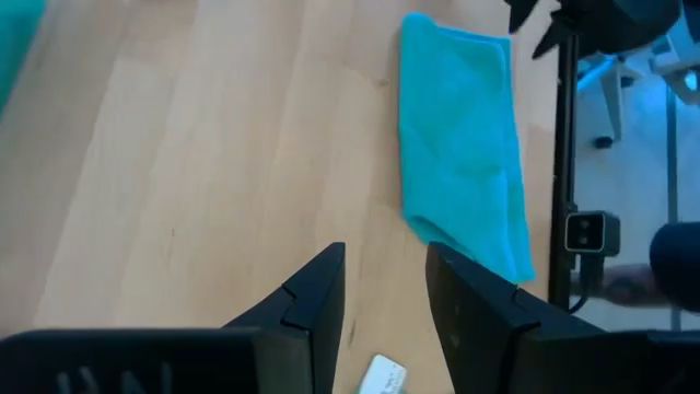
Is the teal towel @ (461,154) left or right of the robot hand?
right
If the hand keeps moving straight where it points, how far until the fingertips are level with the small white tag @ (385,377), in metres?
0.152m
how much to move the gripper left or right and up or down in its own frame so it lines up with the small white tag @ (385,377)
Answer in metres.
right 0.019m, down 0.207m
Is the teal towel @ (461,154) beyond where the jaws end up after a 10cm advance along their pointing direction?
yep
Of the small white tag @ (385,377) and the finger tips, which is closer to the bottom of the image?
the small white tag @ (385,377)
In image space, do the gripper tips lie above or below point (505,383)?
above
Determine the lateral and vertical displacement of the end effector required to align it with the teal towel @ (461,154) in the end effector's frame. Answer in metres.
right 0.105m, down 0.029m
